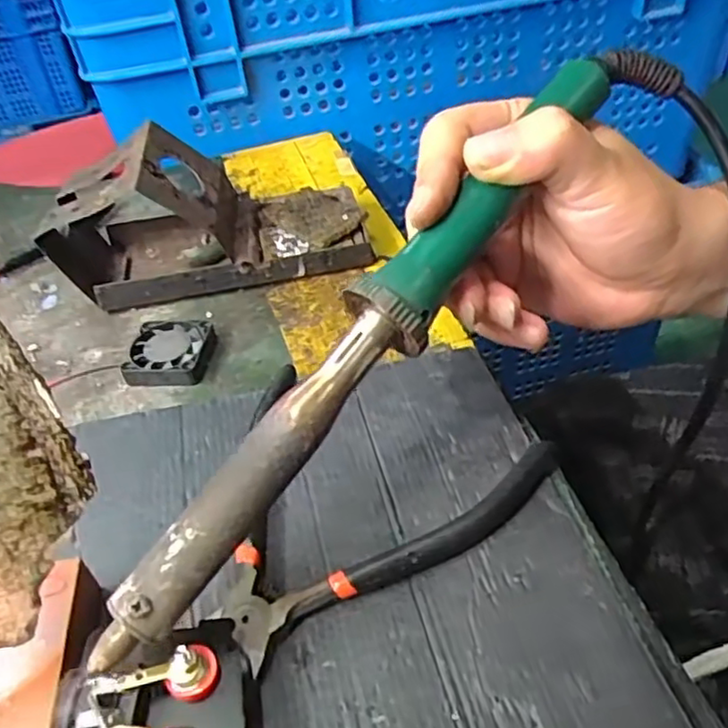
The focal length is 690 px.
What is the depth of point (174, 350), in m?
0.36
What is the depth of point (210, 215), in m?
0.36
